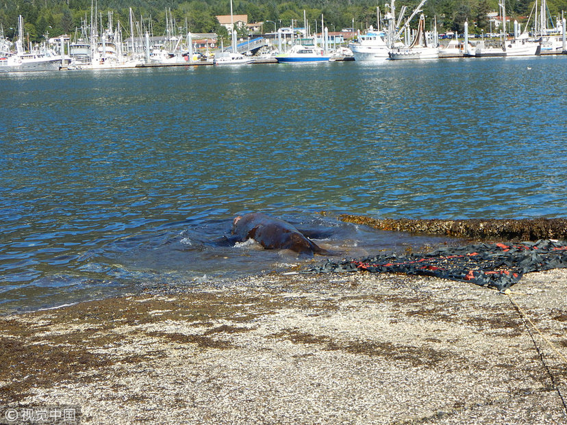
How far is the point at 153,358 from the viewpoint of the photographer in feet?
21.7

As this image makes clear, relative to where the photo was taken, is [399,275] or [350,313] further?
[399,275]

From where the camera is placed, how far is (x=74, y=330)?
7.76m

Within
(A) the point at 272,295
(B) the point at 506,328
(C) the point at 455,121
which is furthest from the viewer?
(C) the point at 455,121

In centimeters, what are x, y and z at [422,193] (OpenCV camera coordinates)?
(356, -49, 1720)

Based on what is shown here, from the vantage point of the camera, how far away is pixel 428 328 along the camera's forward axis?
281 inches

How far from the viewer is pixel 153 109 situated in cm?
4709

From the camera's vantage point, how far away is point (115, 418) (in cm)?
542

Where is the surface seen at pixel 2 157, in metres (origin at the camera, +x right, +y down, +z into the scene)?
(-10.97, -2.14, 26.12)

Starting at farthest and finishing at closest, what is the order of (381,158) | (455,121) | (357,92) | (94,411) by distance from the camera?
(357,92) > (455,121) > (381,158) > (94,411)

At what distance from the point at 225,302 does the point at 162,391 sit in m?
2.90

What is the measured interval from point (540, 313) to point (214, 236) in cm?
751

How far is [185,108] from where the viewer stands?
46.9m

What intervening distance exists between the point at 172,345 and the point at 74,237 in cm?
771

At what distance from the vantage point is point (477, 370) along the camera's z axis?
19.6ft

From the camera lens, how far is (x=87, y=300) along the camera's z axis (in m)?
9.76

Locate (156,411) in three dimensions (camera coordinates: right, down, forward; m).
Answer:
(-1.05, 1.64, 5.51)

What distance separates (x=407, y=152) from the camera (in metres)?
24.0

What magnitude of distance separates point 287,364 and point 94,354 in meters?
2.00

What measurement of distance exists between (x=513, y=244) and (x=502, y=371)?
5414 millimetres

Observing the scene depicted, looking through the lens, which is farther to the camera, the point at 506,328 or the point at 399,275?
the point at 399,275

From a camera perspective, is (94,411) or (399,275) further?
(399,275)

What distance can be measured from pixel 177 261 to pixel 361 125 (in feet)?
75.3
